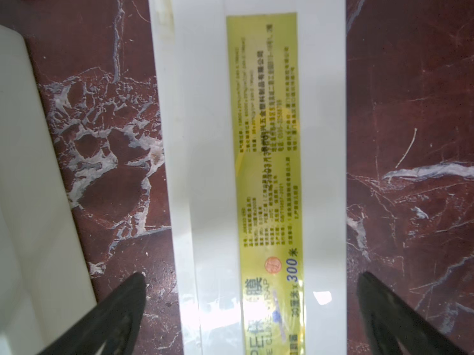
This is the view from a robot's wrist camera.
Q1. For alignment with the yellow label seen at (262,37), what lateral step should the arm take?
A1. Right 0.4 centimetres

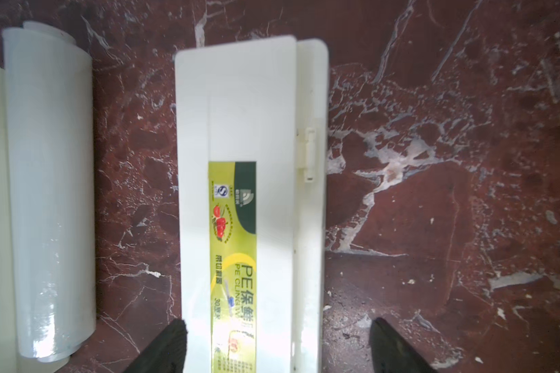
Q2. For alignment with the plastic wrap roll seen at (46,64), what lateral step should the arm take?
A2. Left 22.2 centimetres

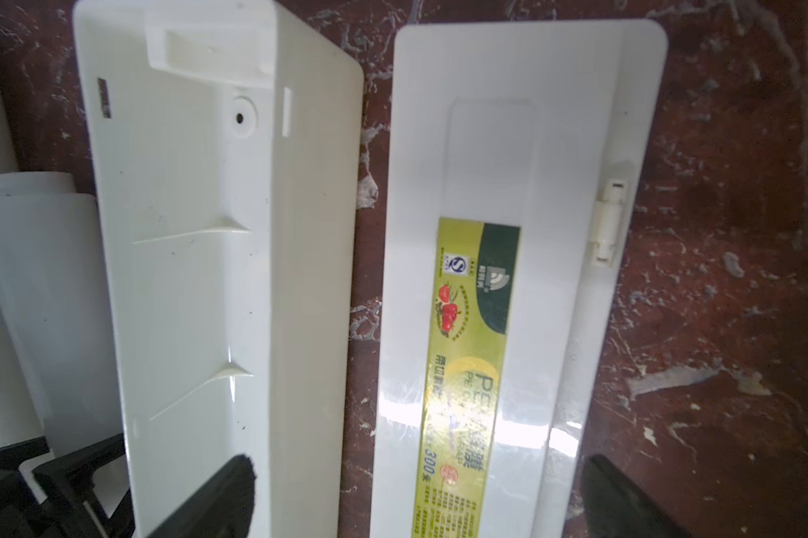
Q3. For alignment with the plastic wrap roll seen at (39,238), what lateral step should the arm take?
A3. Left 21.1 centimetres

